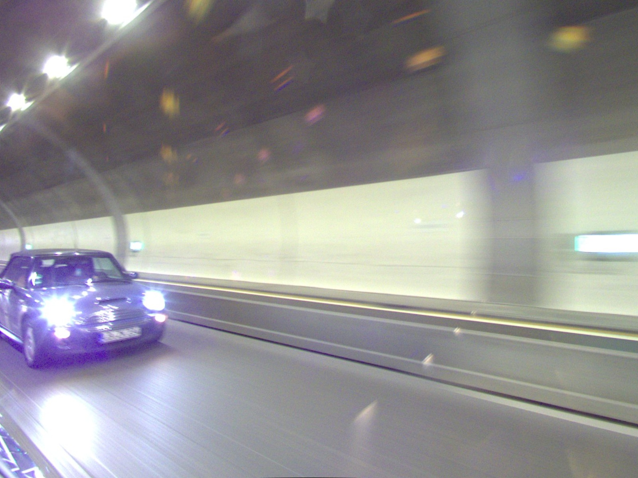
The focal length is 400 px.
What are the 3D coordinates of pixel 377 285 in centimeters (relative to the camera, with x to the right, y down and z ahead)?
(158, 123, 1082)

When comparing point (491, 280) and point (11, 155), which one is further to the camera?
point (11, 155)

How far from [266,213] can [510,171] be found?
7940mm

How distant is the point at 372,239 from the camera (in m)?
11.2

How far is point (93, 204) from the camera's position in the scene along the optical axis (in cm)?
2281

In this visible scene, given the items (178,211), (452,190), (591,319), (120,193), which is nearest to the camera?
(591,319)

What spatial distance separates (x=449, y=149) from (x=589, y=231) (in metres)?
3.25

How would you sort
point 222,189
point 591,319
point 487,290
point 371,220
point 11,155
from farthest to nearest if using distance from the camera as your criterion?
point 11,155 → point 222,189 → point 371,220 → point 487,290 → point 591,319

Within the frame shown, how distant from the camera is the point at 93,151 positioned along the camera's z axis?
18540 mm

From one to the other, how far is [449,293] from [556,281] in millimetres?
2212

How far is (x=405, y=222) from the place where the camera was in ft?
34.4

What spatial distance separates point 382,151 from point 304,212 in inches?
137

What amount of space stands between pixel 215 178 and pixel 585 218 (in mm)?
11694

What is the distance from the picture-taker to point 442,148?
936 cm

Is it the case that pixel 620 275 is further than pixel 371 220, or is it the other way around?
pixel 371 220

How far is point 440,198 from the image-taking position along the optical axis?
9.78 m

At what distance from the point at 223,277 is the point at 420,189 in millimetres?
8537

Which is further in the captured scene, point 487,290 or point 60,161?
point 60,161

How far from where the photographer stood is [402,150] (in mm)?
9969

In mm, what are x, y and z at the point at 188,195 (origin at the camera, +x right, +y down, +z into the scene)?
(-5455, -1753, 16548)

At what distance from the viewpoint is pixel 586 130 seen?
24.8ft

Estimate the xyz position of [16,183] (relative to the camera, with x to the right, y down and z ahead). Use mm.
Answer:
(-20857, -3758, 27133)

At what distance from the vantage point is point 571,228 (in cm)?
808
